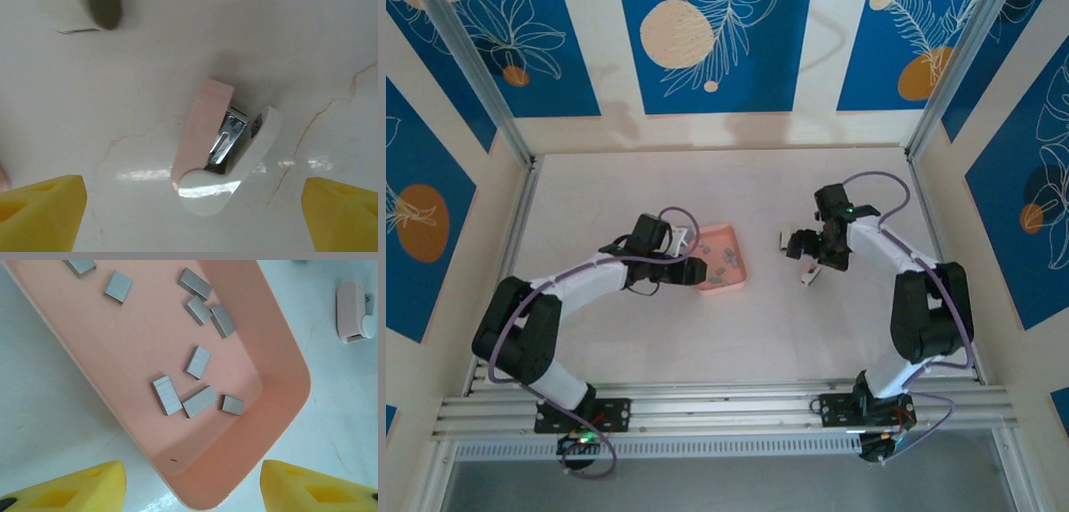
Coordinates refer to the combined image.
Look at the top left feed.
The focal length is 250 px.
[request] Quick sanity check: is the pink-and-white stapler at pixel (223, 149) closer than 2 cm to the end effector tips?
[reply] no
